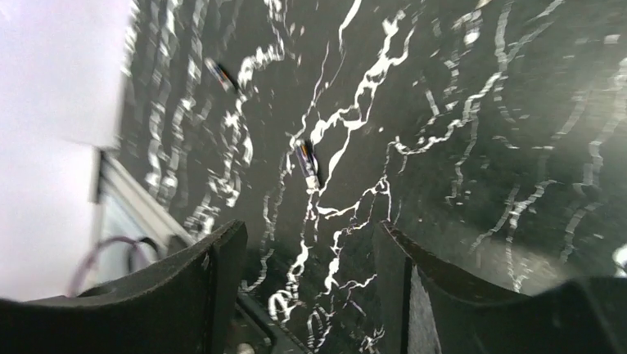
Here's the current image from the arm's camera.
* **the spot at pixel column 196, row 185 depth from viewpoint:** 0.41 meters.
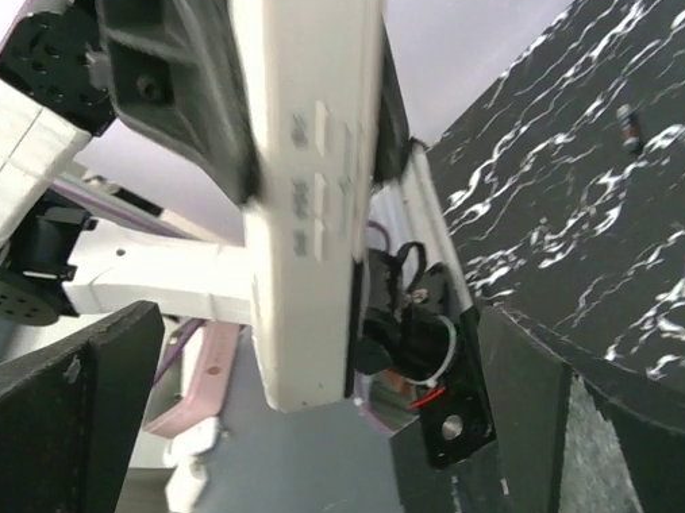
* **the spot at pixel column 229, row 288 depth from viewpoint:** 0.44 meters.
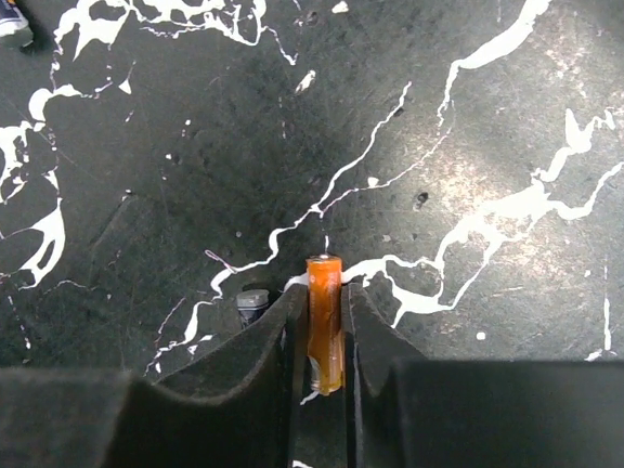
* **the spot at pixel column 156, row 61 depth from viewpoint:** 0.15 meters.
